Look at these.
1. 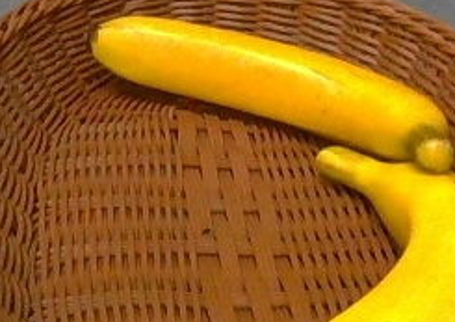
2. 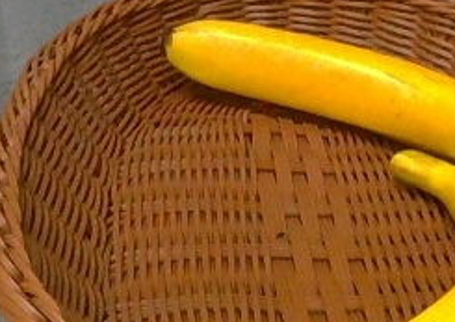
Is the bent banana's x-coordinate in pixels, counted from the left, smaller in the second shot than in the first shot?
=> no
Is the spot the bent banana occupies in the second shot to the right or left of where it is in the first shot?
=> right
